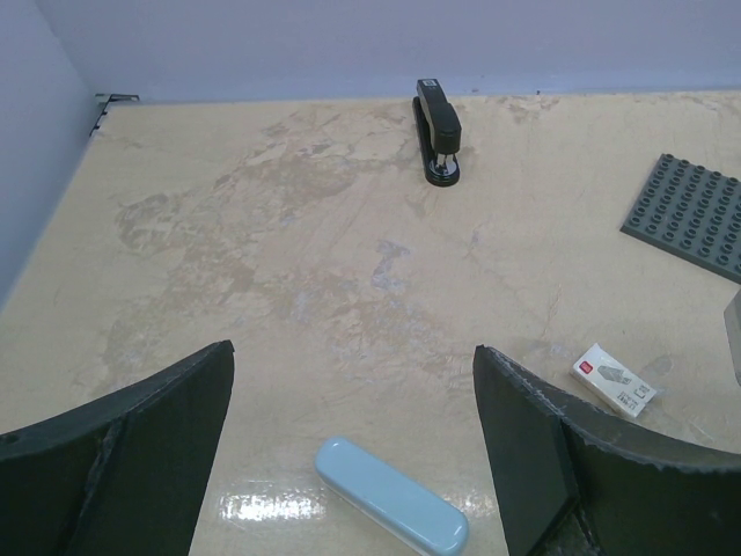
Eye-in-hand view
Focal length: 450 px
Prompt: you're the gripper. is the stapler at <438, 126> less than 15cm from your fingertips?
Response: No.

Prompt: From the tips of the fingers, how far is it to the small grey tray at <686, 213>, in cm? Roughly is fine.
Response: 43

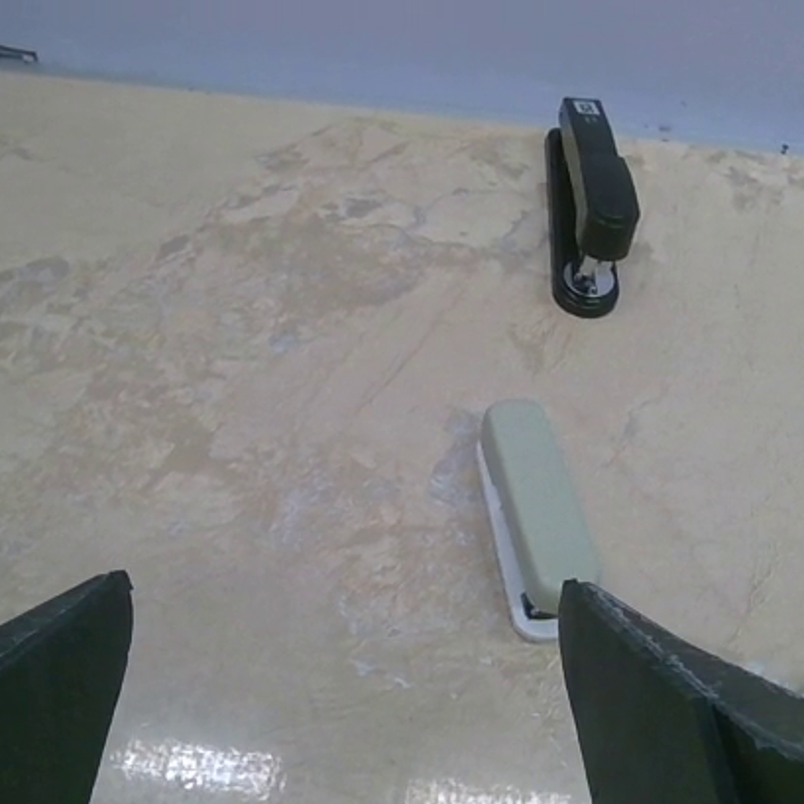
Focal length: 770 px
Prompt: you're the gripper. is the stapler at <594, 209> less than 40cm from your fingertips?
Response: Yes.

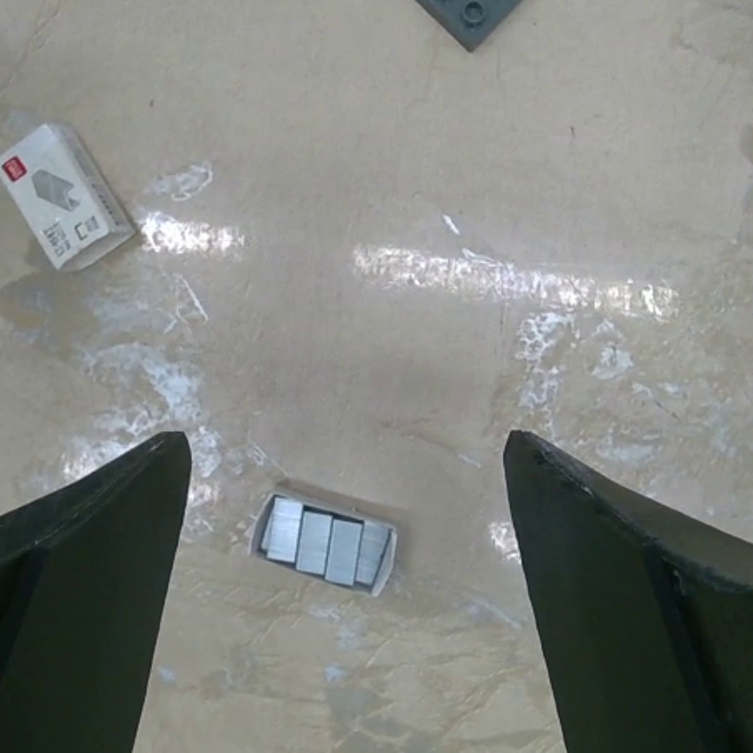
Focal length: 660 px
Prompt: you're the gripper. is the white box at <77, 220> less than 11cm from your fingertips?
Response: No.

